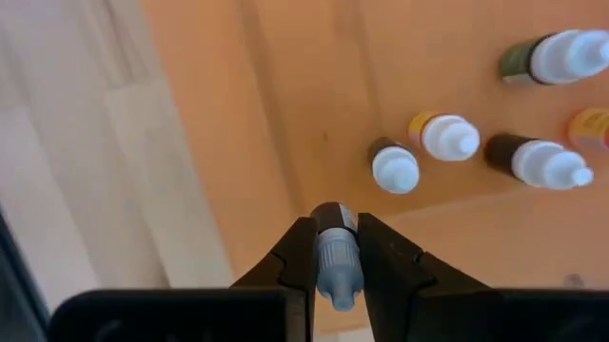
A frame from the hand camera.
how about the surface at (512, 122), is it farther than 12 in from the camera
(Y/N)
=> N
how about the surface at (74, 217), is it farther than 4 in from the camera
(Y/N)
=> Y
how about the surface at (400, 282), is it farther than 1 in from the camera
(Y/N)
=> Y
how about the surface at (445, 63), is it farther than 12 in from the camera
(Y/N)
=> N
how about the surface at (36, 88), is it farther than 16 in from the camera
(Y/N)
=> N
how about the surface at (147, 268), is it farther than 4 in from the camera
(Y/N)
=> Y
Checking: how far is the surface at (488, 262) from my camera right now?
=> Approximately 6.2 in
